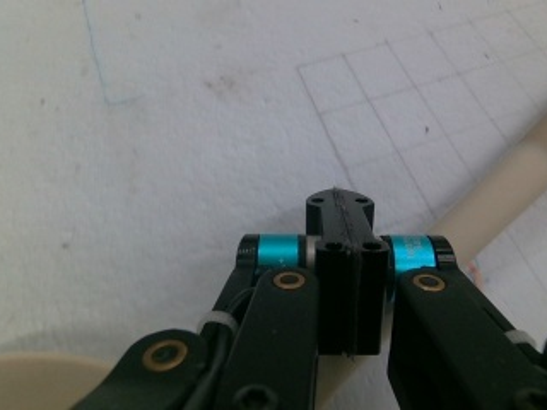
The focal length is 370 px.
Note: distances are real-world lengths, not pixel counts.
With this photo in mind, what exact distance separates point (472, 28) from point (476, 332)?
145 millimetres

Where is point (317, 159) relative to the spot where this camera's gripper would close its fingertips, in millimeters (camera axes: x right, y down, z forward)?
(-3, -23, 13)

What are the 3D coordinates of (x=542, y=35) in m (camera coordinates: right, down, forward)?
(0.114, -0.072, 0.147)

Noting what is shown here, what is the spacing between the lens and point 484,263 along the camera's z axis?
4.22 inches

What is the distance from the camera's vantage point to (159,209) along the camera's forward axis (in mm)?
121

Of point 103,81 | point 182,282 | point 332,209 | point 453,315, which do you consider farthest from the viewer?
point 103,81

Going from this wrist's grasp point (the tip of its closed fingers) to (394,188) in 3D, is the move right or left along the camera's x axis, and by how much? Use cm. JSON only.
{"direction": "right", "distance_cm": 2.2}

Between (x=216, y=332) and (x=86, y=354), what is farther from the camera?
(x=86, y=354)

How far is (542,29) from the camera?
0.487 ft

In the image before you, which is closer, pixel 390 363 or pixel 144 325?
pixel 390 363

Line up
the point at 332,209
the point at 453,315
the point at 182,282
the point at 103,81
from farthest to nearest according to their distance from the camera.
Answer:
the point at 103,81, the point at 182,282, the point at 332,209, the point at 453,315

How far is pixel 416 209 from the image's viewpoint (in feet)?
0.383

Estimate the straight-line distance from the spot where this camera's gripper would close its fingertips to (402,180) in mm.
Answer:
31

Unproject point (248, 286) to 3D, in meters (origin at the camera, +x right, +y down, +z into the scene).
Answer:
(-0.005, 0.017, 0.077)

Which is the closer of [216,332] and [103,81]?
[216,332]

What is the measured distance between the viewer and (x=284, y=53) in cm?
14.7

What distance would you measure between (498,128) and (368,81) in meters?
0.051

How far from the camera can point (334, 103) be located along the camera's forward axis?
13.6cm

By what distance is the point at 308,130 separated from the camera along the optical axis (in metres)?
0.131

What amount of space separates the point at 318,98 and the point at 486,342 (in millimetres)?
105

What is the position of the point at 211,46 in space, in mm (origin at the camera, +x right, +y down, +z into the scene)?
(-25, -63, 150)

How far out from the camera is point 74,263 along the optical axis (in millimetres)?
114

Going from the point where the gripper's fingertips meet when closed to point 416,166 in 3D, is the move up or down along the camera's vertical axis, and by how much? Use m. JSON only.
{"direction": "up", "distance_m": 0.021}

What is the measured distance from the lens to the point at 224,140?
13.1cm

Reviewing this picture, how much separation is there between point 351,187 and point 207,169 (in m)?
0.048
